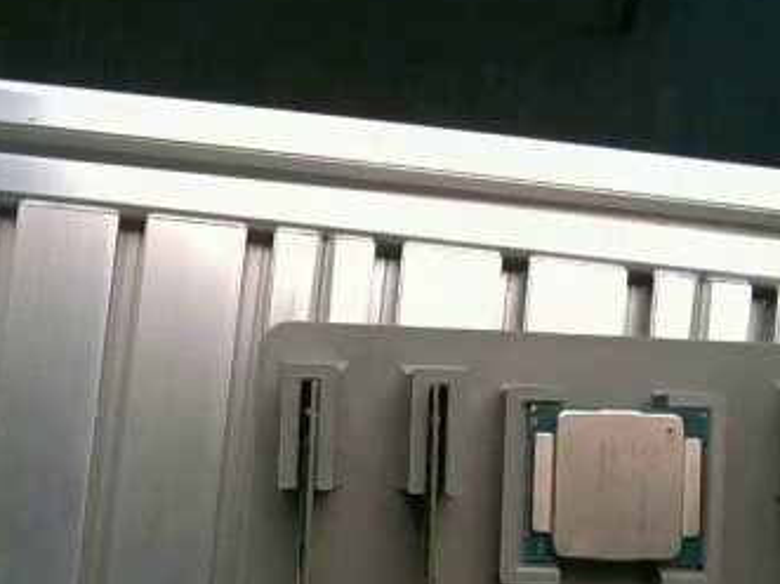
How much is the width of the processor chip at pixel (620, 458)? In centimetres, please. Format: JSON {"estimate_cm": 3.8}
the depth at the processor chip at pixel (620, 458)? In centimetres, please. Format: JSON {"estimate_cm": 26.7}
